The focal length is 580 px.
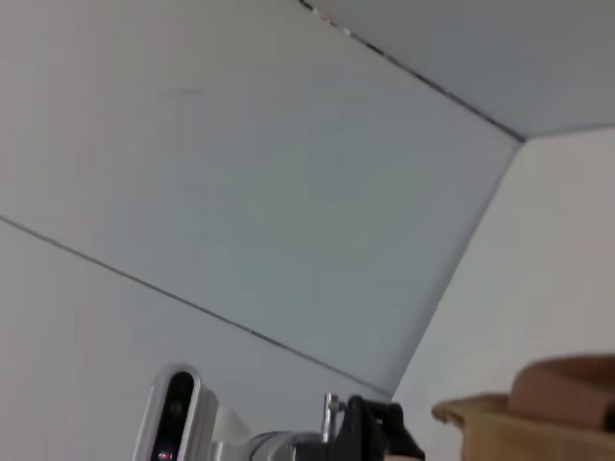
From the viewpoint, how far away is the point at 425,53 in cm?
70.4

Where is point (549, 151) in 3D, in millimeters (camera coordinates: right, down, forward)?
(290, -99, 723)

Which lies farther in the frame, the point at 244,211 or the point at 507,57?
the point at 244,211

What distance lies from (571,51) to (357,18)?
0.256 m

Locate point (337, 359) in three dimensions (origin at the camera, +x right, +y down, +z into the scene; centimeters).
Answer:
(3.2, 17.3, 78.8)

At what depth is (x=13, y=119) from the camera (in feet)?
2.248

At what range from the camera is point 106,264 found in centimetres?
71.8

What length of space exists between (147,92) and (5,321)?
1.054ft

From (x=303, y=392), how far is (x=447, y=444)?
0.717ft

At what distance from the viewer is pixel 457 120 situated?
79.0 cm

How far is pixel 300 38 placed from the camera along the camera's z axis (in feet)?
2.435

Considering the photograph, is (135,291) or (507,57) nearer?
(507,57)

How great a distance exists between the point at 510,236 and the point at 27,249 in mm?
578

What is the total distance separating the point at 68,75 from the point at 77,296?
26.4 cm

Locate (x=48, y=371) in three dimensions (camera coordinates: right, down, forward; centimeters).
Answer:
(-32.1, 16.9, 71.1)

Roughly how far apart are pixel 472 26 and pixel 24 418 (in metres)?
0.681

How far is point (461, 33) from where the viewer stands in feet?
2.043

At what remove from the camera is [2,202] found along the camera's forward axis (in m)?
0.689

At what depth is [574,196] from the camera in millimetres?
633

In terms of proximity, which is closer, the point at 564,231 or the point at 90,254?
the point at 564,231

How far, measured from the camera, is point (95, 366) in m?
0.723
